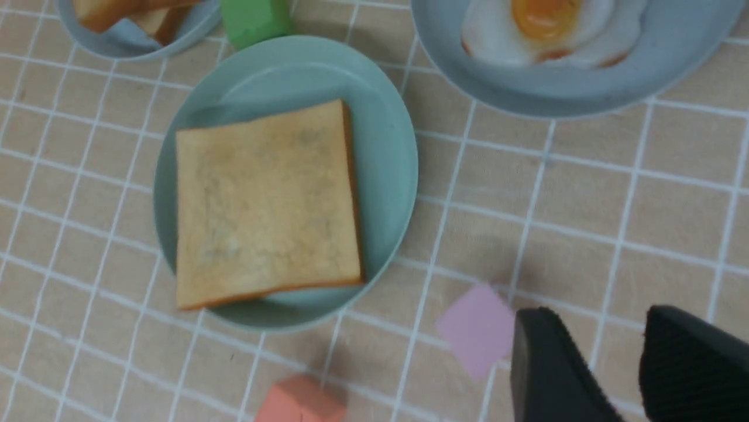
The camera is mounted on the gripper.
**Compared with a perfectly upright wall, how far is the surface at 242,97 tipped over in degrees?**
83°.

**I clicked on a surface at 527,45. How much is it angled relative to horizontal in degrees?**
11°.

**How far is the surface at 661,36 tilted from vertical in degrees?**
79°.

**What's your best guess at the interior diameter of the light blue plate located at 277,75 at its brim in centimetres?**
18 centimetres.

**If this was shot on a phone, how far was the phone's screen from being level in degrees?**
22°.

